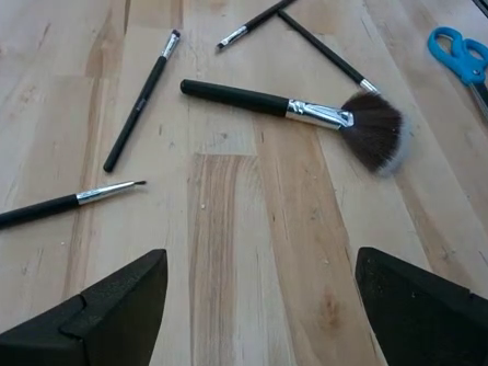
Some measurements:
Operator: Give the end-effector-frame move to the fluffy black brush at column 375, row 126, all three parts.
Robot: right 8.2 cm, up 2.3 cm, forward 13.1 cm
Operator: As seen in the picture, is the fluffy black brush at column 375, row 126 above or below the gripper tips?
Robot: above
